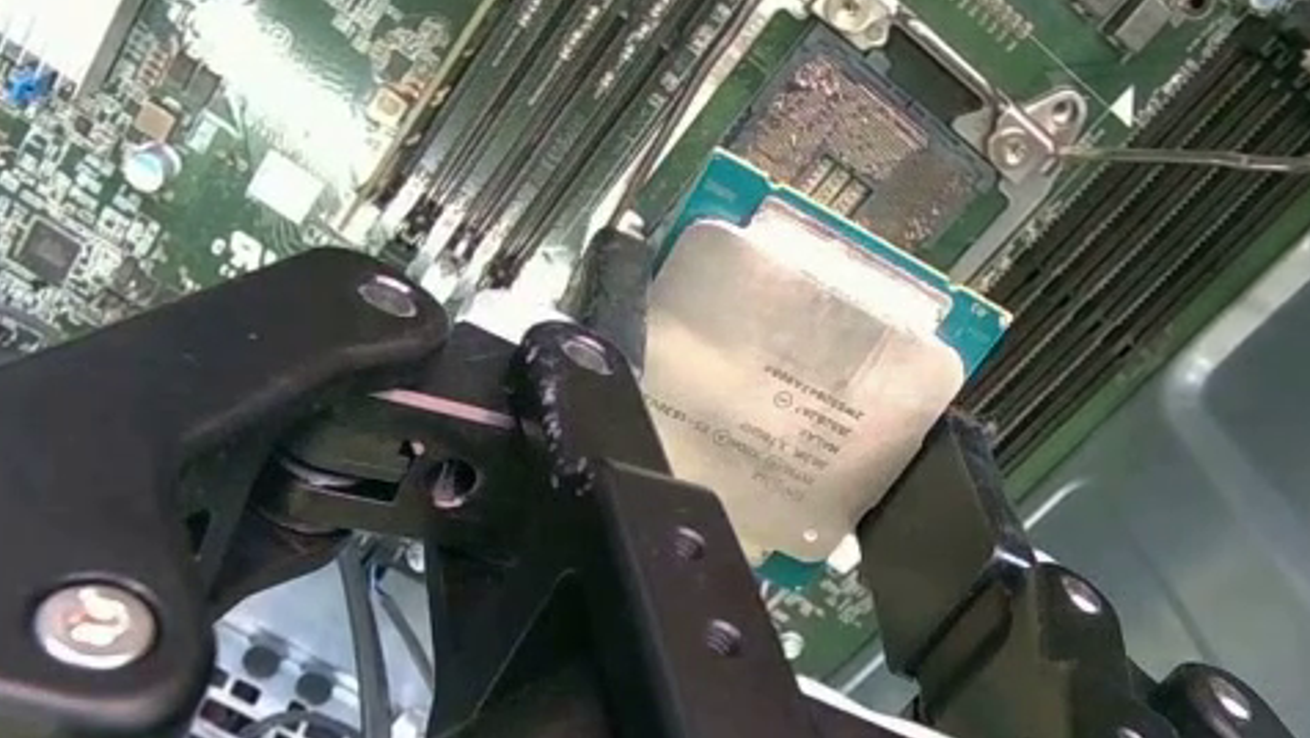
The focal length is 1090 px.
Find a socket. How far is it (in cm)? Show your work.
Pixel: (887, 147)
Edge pixels: (770, 83), (950, 228)
Size in the image = sqrt((950 - 770)^2 + (228 - 83)^2) = 231 px
Actual size ≈ 5.1 cm
Depth = focal length * actual size / size in the image = 1090 * 5.1 / 231 = 24.1 cm
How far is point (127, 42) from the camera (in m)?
0.224
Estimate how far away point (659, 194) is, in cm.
23.9
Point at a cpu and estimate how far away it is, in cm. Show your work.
Pixel: (804, 353)
Edge pixels: (649, 282), (911, 456)
Size in the image = sqrt((911 - 649)^2 + (456 - 282)^2) = 315 px
Actual size ≈ 4.2 cm
Depth = focal length * actual size / size in the image = 1090 * 4.2 / 315 = 14.5 cm
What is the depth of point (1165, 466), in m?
0.246
